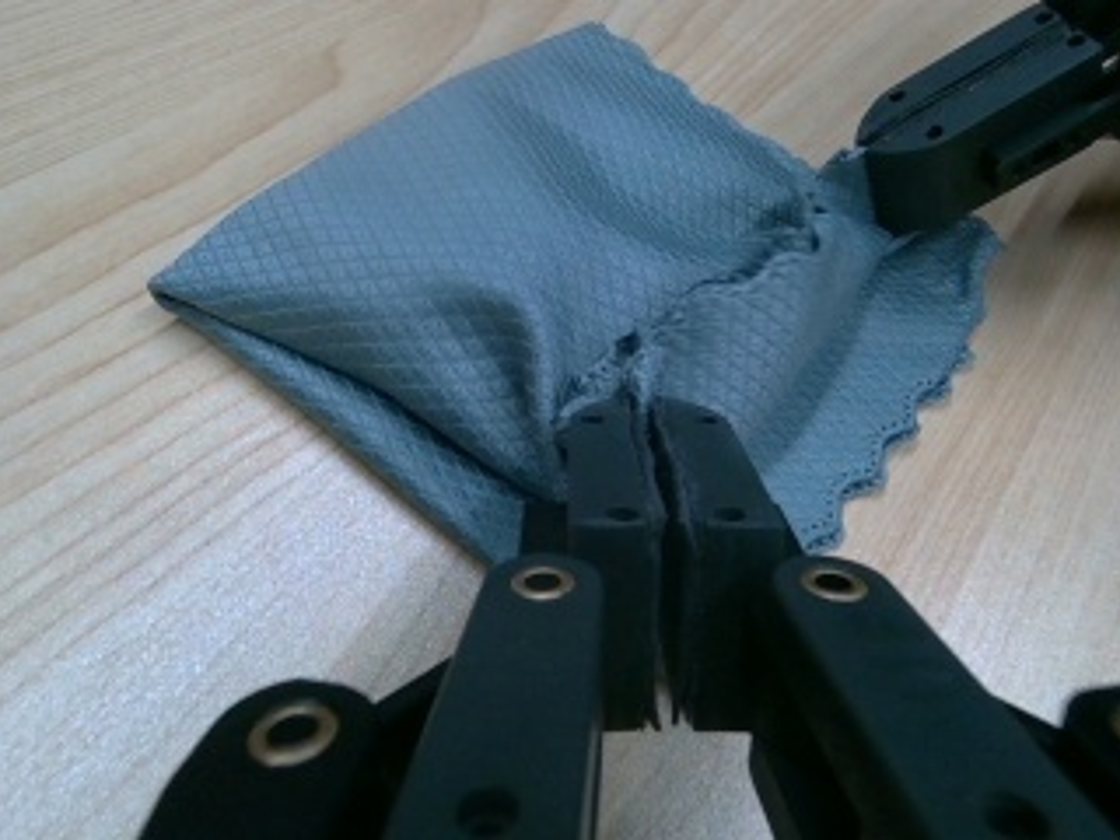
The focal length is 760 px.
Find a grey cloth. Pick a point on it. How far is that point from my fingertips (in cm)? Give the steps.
Where the fingertips would meet: at (632, 471), depth ≈ 11.4 cm
Grey cloth: at (558, 246), depth ≈ 11.8 cm
Forward = object depth - fingertip depth = 11.8 - 11.4 = 0.4 cm
Right of the fingertips ≈ -1.1 cm
Down from the fingertips ≈ -3.5 cm
Straight-line distance = √(forward² + right² + down²) = √(0.4² + (-1.1)² + (-3.5)²) = 3.7 cm
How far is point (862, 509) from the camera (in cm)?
12.1
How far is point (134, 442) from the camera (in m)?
0.12
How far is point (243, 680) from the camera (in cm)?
9.9
